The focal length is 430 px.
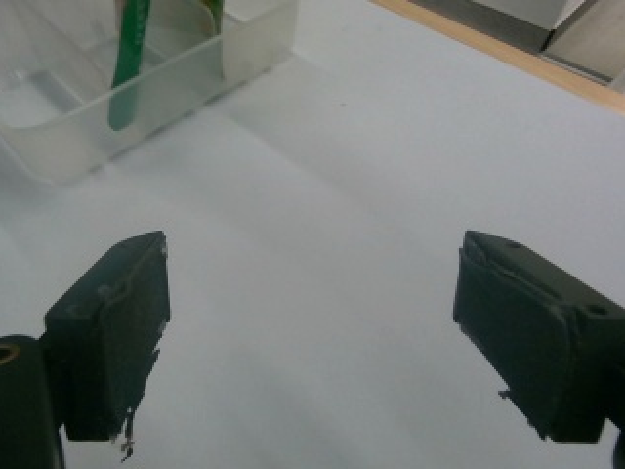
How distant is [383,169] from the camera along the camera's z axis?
10.69 inches

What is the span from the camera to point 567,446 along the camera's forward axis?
185 millimetres

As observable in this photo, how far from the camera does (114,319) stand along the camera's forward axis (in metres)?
0.066

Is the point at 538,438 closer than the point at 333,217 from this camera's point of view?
Yes

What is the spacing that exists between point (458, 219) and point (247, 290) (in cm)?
12.7

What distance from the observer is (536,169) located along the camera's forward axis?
27.8cm

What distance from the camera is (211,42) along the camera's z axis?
25.5 cm

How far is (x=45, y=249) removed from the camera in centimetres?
22.3

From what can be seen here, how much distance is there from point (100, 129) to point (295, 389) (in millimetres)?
179

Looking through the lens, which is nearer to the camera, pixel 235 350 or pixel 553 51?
pixel 235 350

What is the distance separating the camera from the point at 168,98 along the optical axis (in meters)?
0.261

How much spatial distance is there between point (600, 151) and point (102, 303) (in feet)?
1.056

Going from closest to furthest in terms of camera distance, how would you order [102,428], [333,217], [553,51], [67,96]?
[102,428] → [333,217] → [67,96] → [553,51]

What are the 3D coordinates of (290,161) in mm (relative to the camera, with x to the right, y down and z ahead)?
(-15, -47, 271)

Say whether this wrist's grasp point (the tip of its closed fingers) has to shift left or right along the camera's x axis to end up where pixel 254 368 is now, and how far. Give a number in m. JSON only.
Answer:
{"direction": "left", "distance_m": 0.026}

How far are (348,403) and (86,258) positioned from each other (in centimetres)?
15.5

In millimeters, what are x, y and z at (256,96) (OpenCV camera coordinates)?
(-41, -100, 306)

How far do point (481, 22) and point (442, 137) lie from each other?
1550 millimetres

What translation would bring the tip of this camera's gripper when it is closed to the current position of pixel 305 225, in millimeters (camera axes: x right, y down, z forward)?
(-4, -11, 130)

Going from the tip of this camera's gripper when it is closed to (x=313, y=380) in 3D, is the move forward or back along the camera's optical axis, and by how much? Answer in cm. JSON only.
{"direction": "forward", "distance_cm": 8.1}

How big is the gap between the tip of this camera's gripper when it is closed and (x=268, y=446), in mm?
106

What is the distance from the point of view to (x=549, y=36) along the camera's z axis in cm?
148.5

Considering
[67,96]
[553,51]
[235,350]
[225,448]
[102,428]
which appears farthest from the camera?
[553,51]

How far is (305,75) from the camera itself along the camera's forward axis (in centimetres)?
32.3

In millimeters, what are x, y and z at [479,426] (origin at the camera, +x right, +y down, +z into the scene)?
(70, 82, 186)

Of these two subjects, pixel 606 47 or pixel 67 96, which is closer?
pixel 67 96

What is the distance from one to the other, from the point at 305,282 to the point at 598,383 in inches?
6.30
